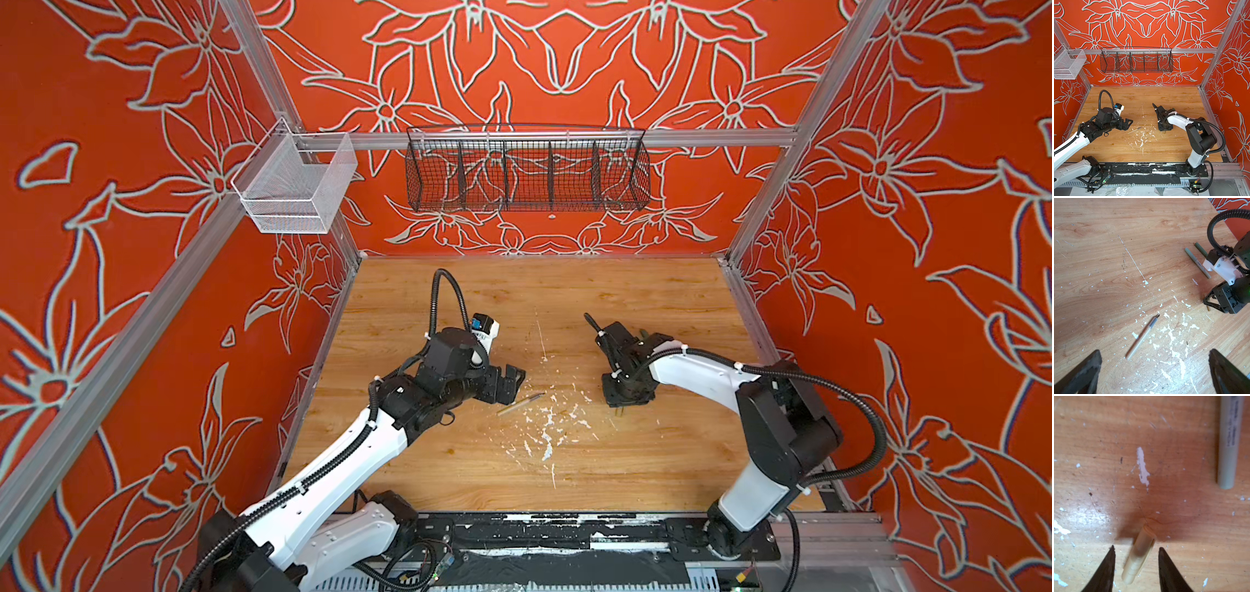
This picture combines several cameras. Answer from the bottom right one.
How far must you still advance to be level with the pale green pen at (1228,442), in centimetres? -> 1.8
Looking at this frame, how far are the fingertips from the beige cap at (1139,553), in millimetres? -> 3
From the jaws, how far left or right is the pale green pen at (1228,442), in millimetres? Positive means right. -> 63
